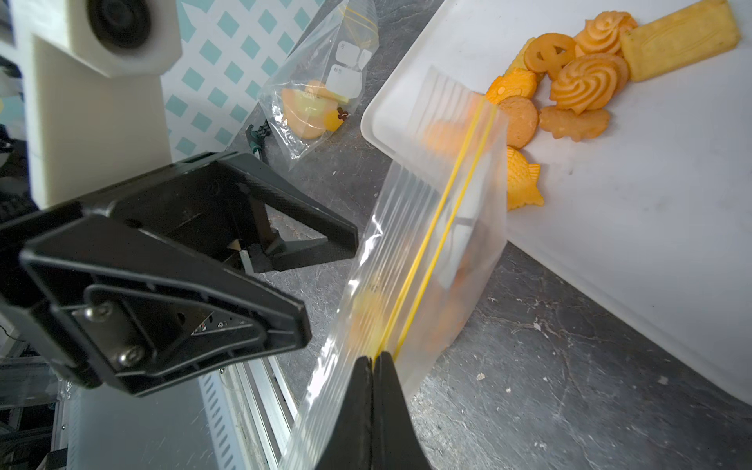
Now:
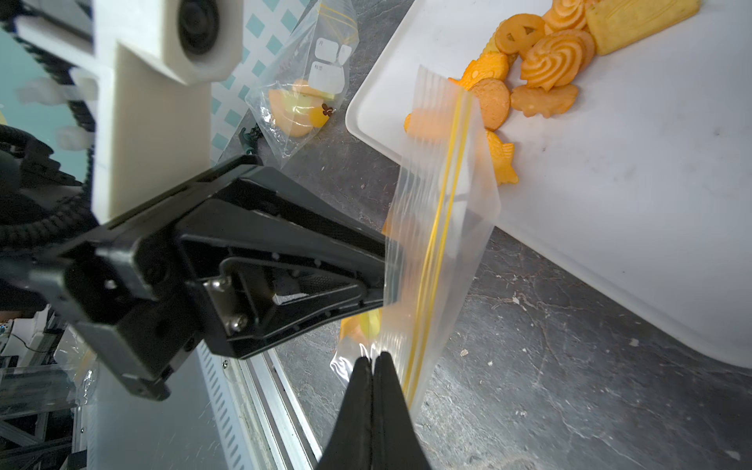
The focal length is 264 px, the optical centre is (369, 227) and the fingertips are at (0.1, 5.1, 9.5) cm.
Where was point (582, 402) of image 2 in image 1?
[606, 438]
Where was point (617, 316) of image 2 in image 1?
[645, 351]
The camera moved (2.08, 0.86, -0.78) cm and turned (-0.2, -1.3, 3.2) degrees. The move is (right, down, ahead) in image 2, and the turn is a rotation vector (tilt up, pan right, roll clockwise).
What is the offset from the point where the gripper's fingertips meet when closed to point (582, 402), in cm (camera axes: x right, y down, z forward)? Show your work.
Match in image 1: (606, 438)
Lens distortion: small
Corrected for the turn = (606, 438) rotated by (0.2, 1.3, -3.2) degrees = (628, 427)
Shift in x = 628 − 582 = 46 px
Pixels from centre = 628 − 369 = 259 px
Depth = (focal length × move right − pixels from centre × move ahead) / shift = (264 × 2.08 − 259 × (-0.78)) / 46 = (549.12 − (-202.02)) / 46 = 751.14 / 46 = 16.3 cm
Right of the camera ≈ 13.2 cm
Down from the camera ≈ 10.1 cm
From the fingertips = (right, down, depth) − fingertips = (13.2, 10.1, 16.3) − (0.1, 5.1, 9.5) = (13.1, 5.0, 6.8) cm
Would closing now pinch that exact spot? no
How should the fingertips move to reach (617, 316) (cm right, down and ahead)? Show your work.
Match in image 1: (645, 351)
Lens distortion: small
Corrected for the turn = (645, 351) rotated by (0.2, 1.3, -3.2) degrees = (664, 337)
Shift in x = 664 − 617 = 47 px
Pixels from centre = 664 − 369 = 295 px
Depth = (focal length × move right − pixels from centre × move ahead) / shift = (264 × 2.08 − 295 × (-0.78)) / 47 = (549.12 − (-230.1)) / 47 = 779.22 / 47 = 16.6 cm
Right of the camera ≈ 15.7 cm
Down from the camera ≈ 5.3 cm
From the fingertips = (right, down, depth) − fingertips = (15.7, 5.3, 16.6) − (0.1, 5.1, 9.5) = (15.6, 0.2, 7.1) cm
Would closing now pinch that exact spot? no
